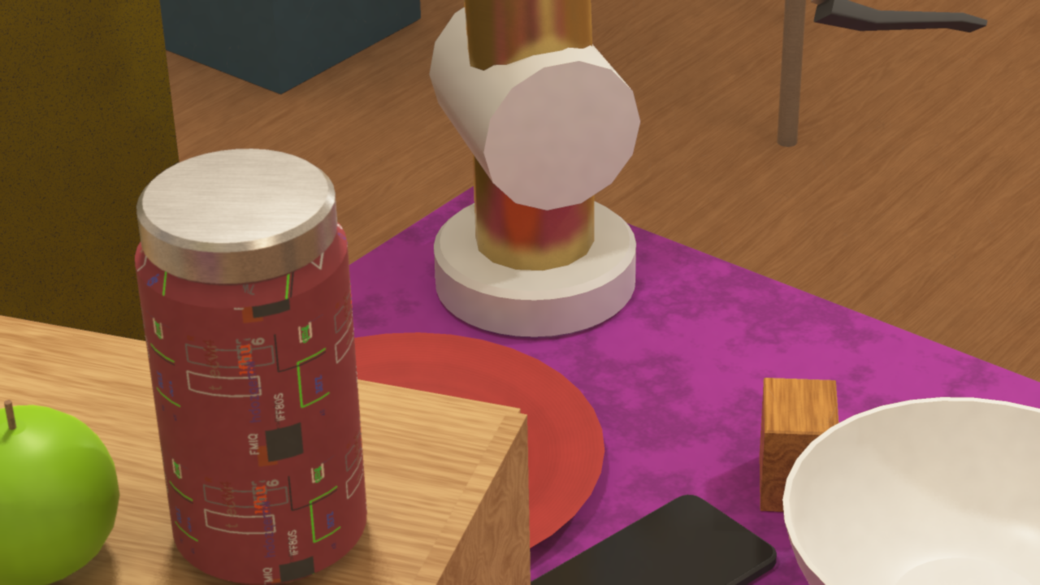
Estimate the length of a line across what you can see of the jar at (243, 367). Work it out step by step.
Actual span ≈ 6.4 cm
Opposite edges: (150, 375), (355, 359)
Span in pixels = sqrt((355 - 150)^2 + (375 - 359)^2) = 206 px
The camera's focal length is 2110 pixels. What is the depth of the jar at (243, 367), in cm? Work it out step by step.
Distance from the camera = focal length * actual span / span in pixels = 2110 * 6.4 / 206 = 65.6 cm
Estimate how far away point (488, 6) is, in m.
1.212
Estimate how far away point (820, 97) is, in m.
3.015
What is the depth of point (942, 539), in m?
1.126
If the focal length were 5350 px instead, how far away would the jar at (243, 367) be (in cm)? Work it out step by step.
Distance from the camera = focal length * actual span / span in pixels = 5350 * 6.4 / 206 = 166.2 cm
